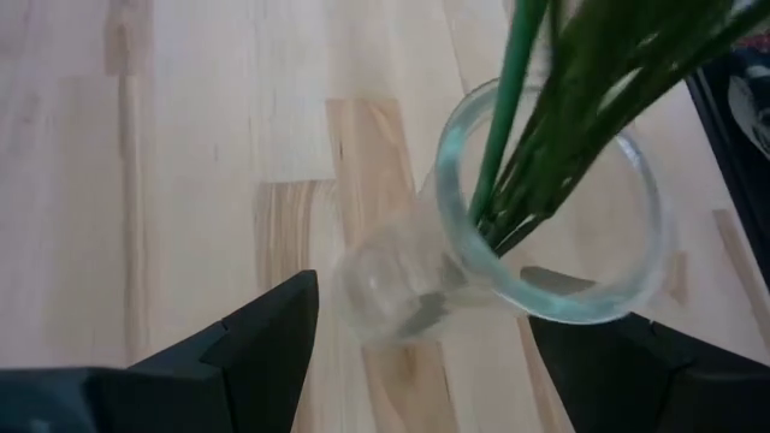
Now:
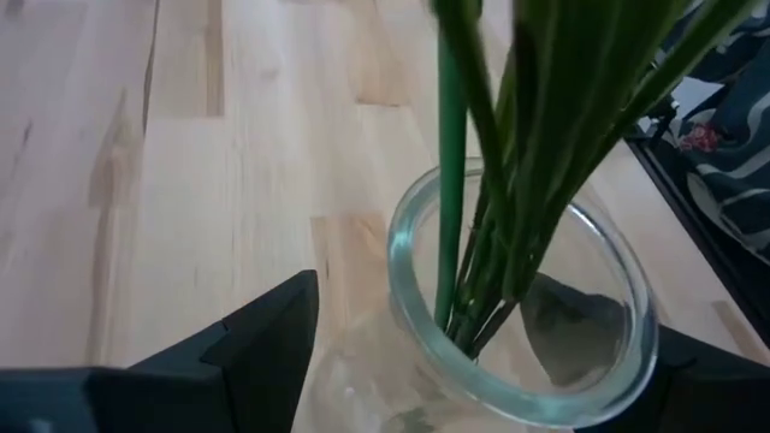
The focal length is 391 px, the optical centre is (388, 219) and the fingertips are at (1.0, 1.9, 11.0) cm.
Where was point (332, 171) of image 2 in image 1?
[348, 51]
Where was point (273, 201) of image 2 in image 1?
[288, 79]
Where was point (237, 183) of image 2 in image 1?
[252, 59]
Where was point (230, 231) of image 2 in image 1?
[246, 108]
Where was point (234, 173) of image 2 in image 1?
[248, 49]
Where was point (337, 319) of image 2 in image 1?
[351, 199]
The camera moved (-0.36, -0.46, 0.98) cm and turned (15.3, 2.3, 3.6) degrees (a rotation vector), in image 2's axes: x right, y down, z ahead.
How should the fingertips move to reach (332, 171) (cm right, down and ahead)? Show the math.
Same point in image 1: (348, 51)
Lens distortion: small
Without the rotation = (348, 51) rotated by (-15.3, -2.3, -3.6) degrees = (329, 167)
Parallax in y = 167 − 171 = -4 px, too small to triangulate
Estimated depth ≈ 27.8 cm
Right of the camera = (x − centre x) × depth / focal length = (332 − 388) × 27.8 / 391 = -4.0 cm
Down from the camera = (y − centre y) × depth / focal length = (171 − 219) × 27.8 / 391 = -3.4 cm
Offset = (right, down, depth) − fingertips = (-4.0, -3.4, 27.8) − (1.0, 1.9, 11.0) = (-5.0, -5.3, 16.8) cm
If I closed now, would that point be between the fingertips? no
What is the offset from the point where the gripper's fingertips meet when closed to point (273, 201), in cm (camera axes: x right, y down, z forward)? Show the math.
Same point in image 1: (288, 79)
Lens distortion: small
Without the rotation = (288, 79) rotated by (-15.3, -2.3, -3.6) degrees = (272, 195)
Parallax in y = 195 − 201 = -6 px, too small to triangulate
Estimated depth ≈ 25.0 cm
Right of the camera = (x − centre x) × depth / focal length = (273 − 388) × 25.0 / 391 = -7.4 cm
Down from the camera = (y − centre y) × depth / focal length = (201 − 219) × 25.0 / 391 = -1.2 cm
Offset = (right, down, depth) − fingertips = (-7.4, -1.2, 25.0) − (1.0, 1.9, 11.0) = (-8.4, -3.1, 14.0) cm
If I closed now, would that point be between the fingertips? no
